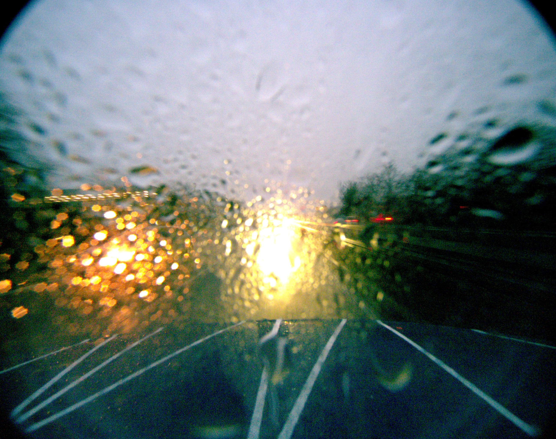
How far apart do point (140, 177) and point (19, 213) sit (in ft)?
54.8

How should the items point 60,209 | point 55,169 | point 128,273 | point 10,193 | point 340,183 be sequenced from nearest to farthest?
point 128,273, point 10,193, point 55,169, point 60,209, point 340,183

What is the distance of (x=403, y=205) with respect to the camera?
31.7 meters

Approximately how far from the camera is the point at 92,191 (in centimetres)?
1996

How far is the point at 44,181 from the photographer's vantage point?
49.1 feet

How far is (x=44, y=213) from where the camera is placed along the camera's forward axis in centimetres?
1658

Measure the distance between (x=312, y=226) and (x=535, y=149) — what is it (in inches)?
745

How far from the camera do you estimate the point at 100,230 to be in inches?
794

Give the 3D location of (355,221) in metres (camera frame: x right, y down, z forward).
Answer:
(11.05, -0.09, 28.08)

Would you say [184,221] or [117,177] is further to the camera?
[184,221]

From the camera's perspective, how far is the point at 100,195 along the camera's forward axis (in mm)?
22209

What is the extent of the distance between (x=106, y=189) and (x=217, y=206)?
42927 mm

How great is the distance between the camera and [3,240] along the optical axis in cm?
1259

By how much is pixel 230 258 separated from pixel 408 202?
34.3 metres

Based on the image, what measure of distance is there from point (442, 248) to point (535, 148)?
71.0ft

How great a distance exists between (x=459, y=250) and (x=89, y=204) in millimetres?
30967

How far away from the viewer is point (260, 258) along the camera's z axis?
341 inches

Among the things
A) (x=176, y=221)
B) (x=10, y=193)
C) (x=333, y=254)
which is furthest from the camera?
(x=176, y=221)

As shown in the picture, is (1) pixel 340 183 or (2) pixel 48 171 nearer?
(2) pixel 48 171

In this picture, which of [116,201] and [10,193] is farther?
[116,201]

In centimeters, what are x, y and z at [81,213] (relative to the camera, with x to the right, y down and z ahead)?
(-1837, -76, 1812)

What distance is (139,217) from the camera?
30720 millimetres

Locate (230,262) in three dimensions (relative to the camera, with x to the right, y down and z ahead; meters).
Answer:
(-1.97, 1.66, 7.86)
